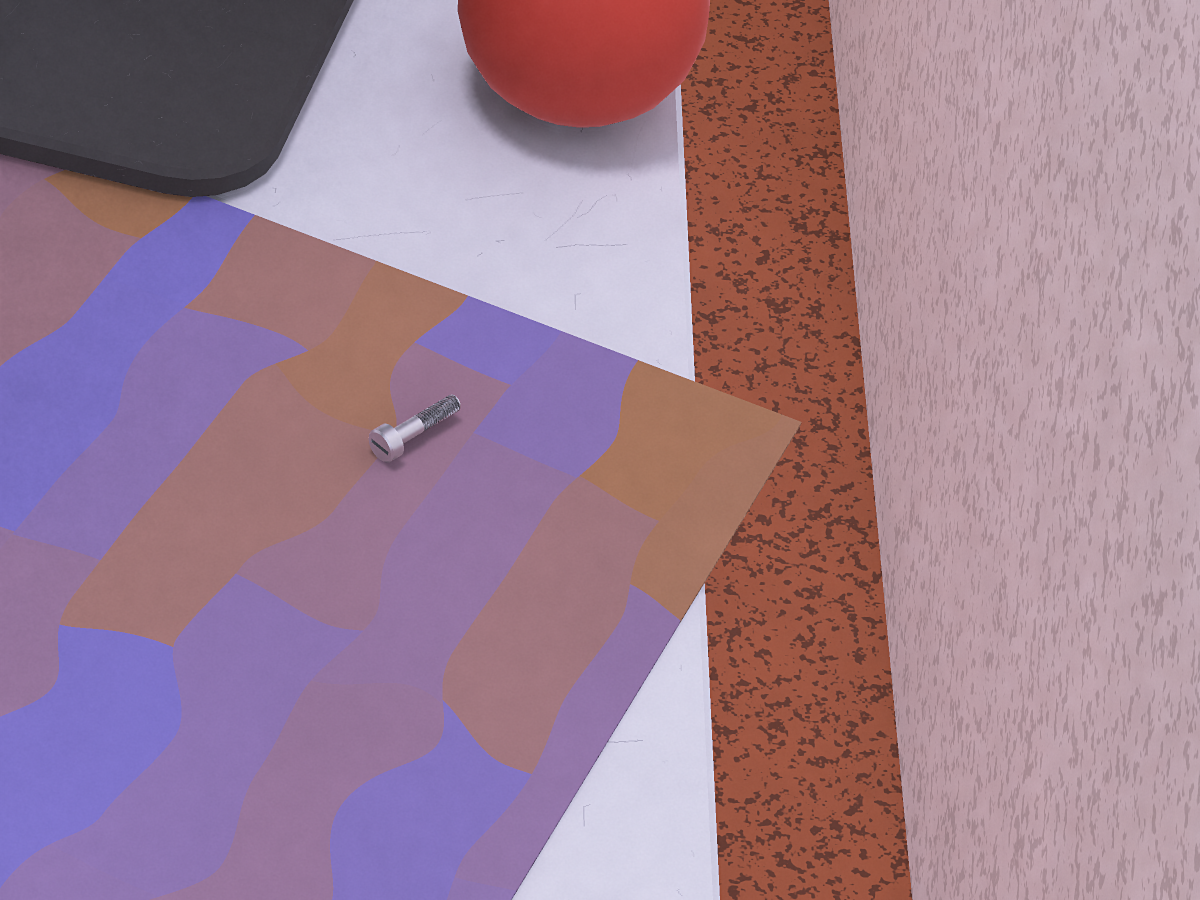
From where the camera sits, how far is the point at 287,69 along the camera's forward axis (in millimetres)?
1113

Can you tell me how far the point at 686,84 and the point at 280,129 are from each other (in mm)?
1323

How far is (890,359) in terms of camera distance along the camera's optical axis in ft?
7.015

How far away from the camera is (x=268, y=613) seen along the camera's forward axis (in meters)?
0.976

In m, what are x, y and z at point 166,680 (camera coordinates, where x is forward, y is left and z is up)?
(0.956, 0.106, -0.056)

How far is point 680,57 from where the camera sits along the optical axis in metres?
1.097

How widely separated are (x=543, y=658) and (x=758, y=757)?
1.051 metres

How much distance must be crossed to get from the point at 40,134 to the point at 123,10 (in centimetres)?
6.0

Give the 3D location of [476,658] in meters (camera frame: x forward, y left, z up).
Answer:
(0.972, 0.031, -0.052)

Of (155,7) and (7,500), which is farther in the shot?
(155,7)

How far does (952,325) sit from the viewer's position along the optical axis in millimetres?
1949

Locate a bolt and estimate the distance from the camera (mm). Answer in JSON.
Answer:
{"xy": [395, 437], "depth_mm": 1013}

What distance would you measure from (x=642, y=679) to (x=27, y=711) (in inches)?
5.96

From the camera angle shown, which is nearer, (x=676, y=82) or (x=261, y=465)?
(x=261, y=465)

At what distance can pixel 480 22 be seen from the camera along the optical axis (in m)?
1.093

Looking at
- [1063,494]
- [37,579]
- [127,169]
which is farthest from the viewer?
[1063,494]

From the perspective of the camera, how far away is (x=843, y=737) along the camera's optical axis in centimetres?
203.2

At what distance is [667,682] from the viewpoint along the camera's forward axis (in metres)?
0.974
